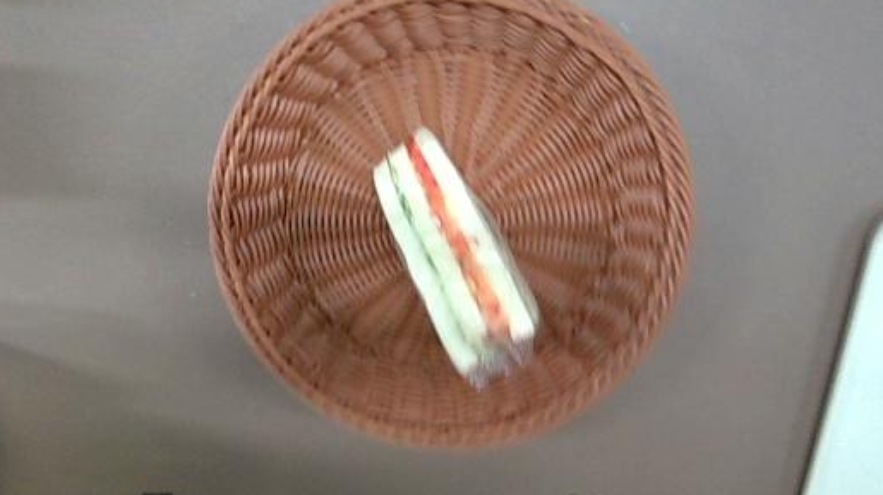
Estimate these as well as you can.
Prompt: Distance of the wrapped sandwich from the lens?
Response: 35.0cm

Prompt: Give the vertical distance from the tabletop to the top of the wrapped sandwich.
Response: 12.5cm

